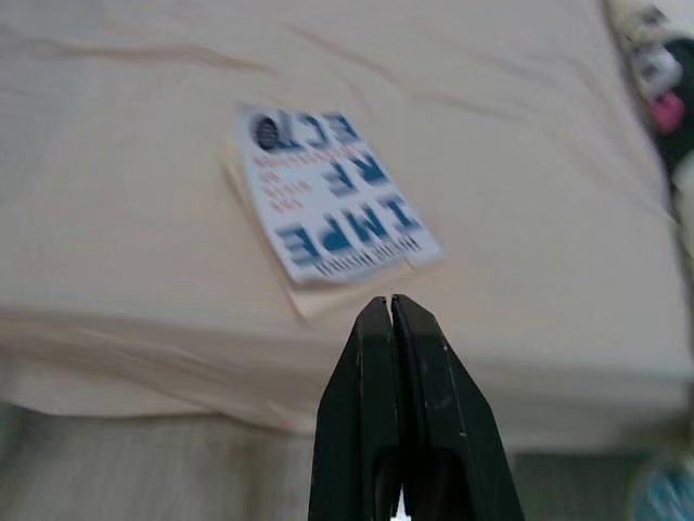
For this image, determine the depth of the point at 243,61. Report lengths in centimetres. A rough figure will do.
53 cm.
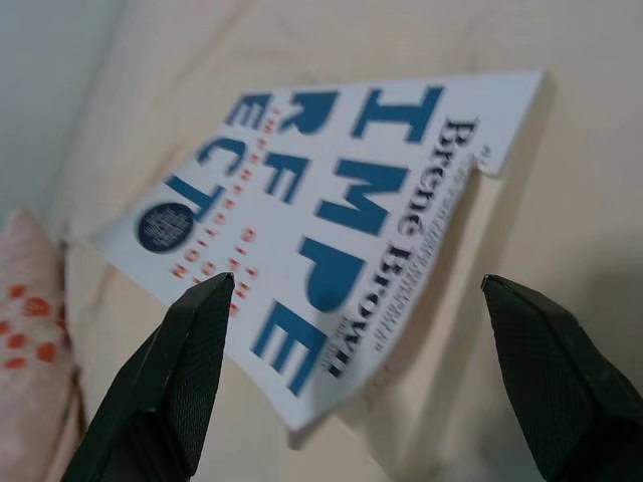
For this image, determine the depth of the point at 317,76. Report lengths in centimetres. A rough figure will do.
21 cm.
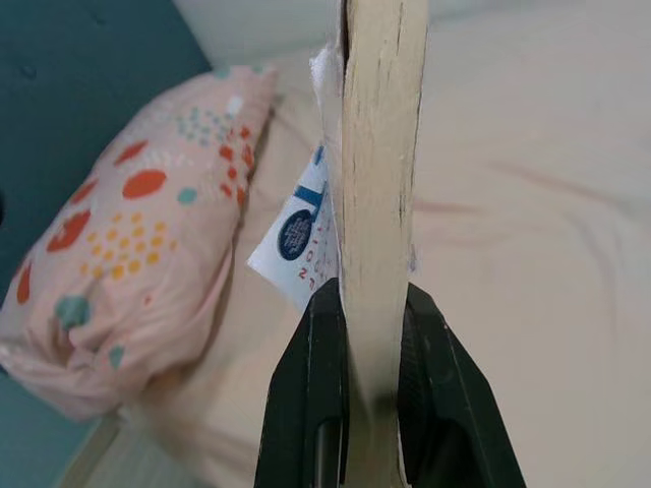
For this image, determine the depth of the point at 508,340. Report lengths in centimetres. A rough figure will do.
39 cm.
